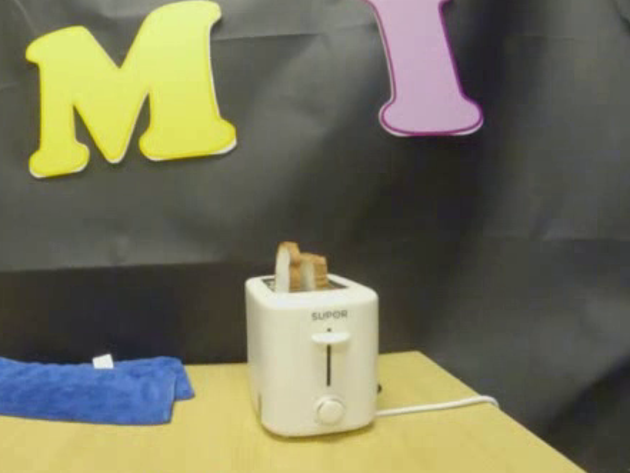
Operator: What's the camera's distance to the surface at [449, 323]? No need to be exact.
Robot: The distance between the lens and the surface at [449, 323] is 68 cm.
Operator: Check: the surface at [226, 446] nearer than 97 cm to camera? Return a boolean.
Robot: true
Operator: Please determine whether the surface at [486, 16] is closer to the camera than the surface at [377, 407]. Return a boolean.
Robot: false
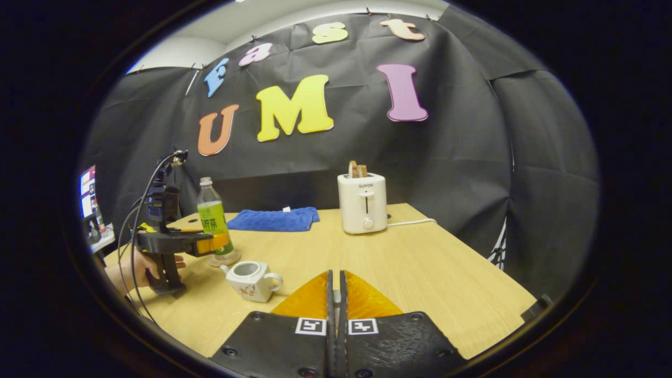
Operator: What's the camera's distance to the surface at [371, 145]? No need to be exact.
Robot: The distance between the lens and the surface at [371, 145] is 62 cm.
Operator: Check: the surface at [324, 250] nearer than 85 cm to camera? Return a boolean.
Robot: true
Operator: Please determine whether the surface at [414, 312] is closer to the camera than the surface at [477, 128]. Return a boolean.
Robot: true
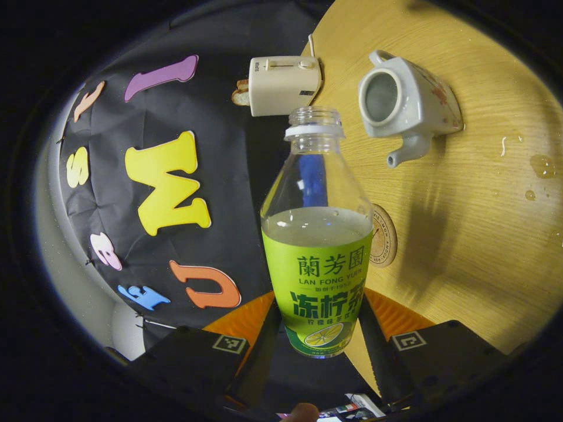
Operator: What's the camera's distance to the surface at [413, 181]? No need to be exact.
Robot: The distance between the lens and the surface at [413, 181] is 15 cm.
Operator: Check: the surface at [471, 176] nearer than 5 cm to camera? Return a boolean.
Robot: false
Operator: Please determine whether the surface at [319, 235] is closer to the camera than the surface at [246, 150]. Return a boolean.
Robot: true
